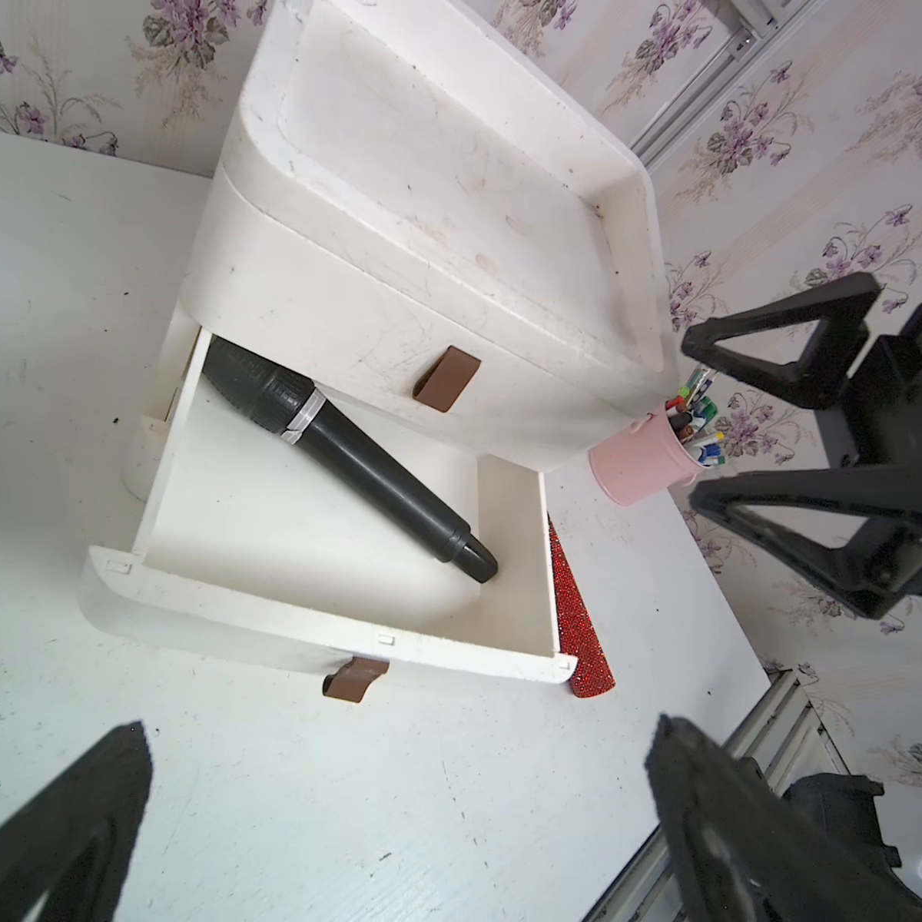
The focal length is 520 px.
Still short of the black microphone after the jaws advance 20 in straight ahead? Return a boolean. false
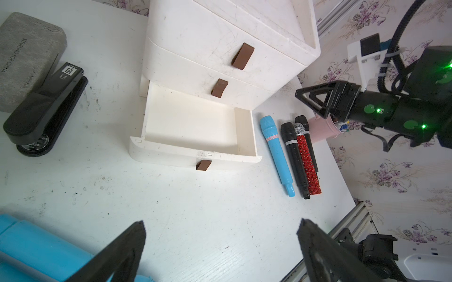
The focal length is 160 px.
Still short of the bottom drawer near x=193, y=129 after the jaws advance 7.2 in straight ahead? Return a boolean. true
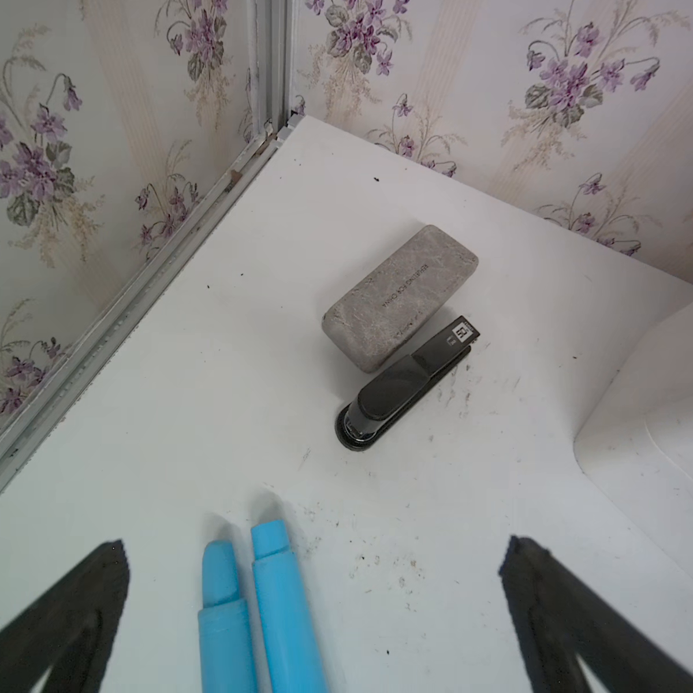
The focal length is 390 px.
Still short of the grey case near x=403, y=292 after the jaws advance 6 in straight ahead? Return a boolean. true
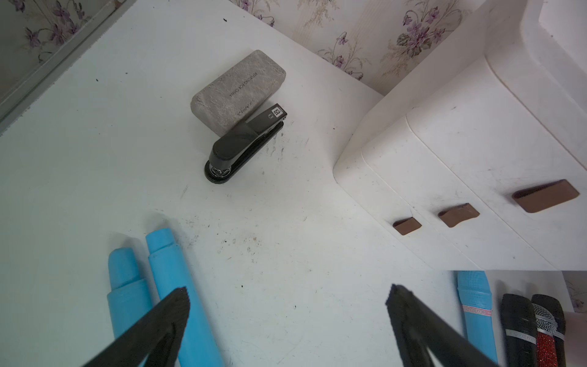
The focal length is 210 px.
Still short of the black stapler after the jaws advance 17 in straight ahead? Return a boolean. false
